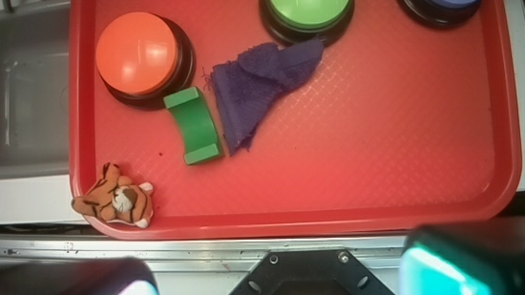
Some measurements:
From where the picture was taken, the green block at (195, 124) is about 27.1 centimeters away.
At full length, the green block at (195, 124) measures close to 6.1 centimeters.
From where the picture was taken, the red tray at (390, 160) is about 28.7 centimeters away.
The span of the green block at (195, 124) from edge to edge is 3.0 centimeters.
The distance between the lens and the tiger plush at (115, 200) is 25.8 centimeters.
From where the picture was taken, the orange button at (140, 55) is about 25.1 centimeters away.
